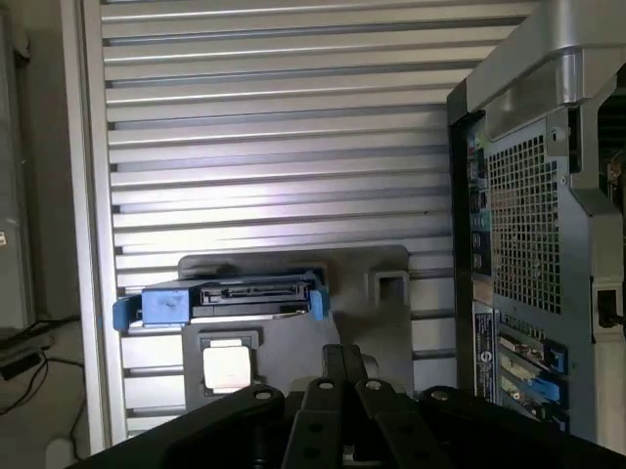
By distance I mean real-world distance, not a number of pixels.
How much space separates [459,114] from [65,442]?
1448 mm

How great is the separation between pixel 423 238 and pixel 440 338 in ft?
0.320

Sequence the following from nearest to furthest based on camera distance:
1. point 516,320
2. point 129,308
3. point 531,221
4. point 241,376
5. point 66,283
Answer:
point 129,308
point 531,221
point 516,320
point 241,376
point 66,283

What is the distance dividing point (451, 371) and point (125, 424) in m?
0.317

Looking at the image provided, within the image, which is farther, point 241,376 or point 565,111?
point 241,376

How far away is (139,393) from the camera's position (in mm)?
367

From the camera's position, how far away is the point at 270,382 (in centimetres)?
36.0

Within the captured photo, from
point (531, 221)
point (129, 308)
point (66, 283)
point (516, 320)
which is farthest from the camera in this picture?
point (66, 283)

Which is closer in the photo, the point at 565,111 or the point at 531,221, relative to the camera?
the point at 565,111

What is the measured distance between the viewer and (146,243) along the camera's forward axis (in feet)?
1.203

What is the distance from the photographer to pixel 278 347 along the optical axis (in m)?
0.360

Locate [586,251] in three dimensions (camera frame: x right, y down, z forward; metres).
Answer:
(0.145, 0.007, 0.201)

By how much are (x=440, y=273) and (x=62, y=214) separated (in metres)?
1.235

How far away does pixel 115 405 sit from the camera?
367 mm

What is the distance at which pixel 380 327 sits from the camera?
363mm

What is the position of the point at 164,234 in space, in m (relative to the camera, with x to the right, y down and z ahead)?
(-0.141, -0.004, 0.366)

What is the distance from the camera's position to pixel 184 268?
14.15 inches

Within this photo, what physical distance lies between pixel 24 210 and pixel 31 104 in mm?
360

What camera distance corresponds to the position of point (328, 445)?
3.04 inches

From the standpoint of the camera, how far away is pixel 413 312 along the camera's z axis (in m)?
0.369

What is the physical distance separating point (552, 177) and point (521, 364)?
0.460ft

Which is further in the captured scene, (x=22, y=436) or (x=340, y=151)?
(x=22, y=436)

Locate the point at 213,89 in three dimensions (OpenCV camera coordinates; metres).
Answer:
(-0.094, -0.142, 0.364)
